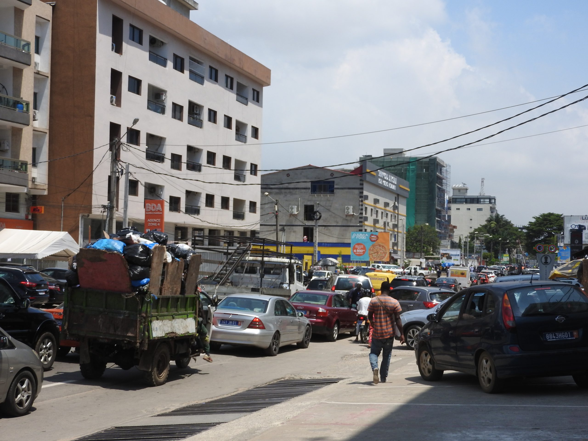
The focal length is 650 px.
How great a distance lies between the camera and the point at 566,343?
8656 mm

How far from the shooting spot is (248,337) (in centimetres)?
1509

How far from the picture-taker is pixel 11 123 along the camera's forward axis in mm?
34094

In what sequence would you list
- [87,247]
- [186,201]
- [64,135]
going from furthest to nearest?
1. [186,201]
2. [64,135]
3. [87,247]

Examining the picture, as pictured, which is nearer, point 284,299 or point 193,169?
point 284,299

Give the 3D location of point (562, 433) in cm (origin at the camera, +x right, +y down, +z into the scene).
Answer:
(256, 203, 619)

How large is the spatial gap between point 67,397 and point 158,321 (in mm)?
1840

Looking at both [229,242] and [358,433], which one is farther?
[229,242]

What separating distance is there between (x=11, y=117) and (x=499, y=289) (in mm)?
31077

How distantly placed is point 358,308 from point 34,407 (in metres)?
11.7

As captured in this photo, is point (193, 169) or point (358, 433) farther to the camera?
point (193, 169)

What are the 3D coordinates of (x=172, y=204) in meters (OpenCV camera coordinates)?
(-8.45, -1.13, 45.25)

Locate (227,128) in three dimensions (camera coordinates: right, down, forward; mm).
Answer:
(-5287, -7245, 51344)

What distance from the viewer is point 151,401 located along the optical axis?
983 cm

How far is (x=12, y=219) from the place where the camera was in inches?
1433

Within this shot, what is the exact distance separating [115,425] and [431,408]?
3.93m

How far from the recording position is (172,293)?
11477mm

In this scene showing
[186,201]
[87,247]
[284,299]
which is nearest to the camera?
[87,247]

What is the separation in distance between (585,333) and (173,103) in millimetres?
39365

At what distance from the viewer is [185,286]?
469 inches

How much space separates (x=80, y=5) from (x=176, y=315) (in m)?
31.4

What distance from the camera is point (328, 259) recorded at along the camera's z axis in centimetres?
5156

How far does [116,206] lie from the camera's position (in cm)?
3922
